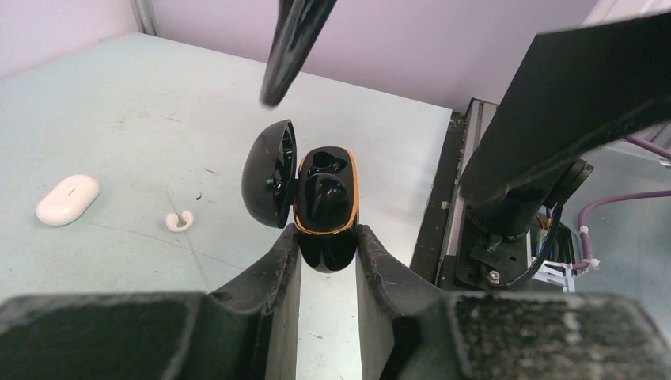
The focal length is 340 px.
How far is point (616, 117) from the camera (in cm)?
10.2
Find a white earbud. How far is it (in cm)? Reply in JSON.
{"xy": [174, 220], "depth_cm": 35.5}
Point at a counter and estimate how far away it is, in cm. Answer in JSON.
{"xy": [118, 119], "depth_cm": 49.5}
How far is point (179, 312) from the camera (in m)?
0.034
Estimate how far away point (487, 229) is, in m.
0.366
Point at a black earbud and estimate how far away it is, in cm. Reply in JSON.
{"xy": [323, 194], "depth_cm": 11.7}
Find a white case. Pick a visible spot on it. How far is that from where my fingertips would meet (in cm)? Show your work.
Where the fingertips would meet: at (332, 231), depth: about 14.9 cm
White case: at (67, 198), depth: about 35.2 cm
Forward = object depth - fingertip depth = 35.2 - 14.9 = 20.3 cm
Right of the fingertips: about -28.0 cm
Down from the fingertips: about -1.0 cm
Straight-line distance = sqrt(forward^2 + right^2 + down^2) = sqrt(20.3^2 + (-28.0)^2 + (-1.0)^2) = 34.6 cm
